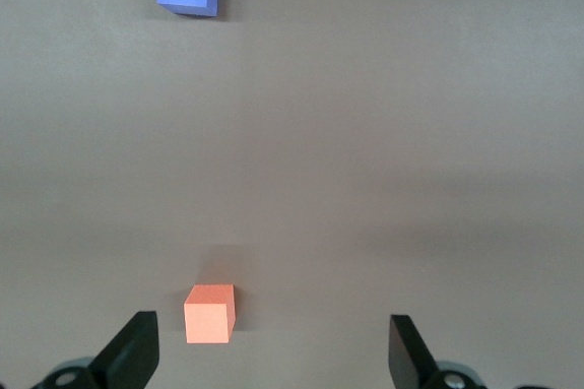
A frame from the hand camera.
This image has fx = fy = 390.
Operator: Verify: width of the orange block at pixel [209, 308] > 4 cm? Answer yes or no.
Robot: Yes.
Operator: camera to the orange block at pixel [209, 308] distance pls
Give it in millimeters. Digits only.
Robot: 554
